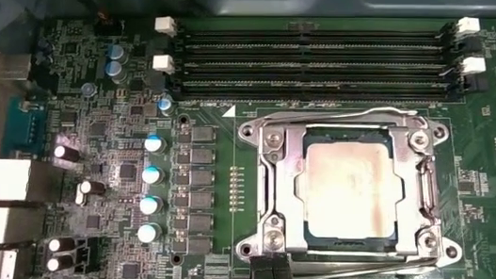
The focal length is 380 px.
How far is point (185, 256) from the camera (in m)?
0.172
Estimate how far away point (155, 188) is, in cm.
17.9
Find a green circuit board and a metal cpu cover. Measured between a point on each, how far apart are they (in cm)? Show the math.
Green circuit board: pixel (492, 165), depth ≈ 17.9 cm
Metal cpu cover: pixel (338, 189), depth ≈ 17.0 cm
Offset across the image ≈ 7.8 cm
Depth offset = 17.9 - 17.0 = 0.9 cm
Straight-line distance = √(offset across the image² + depth offset²) = √(7.8² + 0.9²) = 7.9 cm
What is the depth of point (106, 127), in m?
0.186
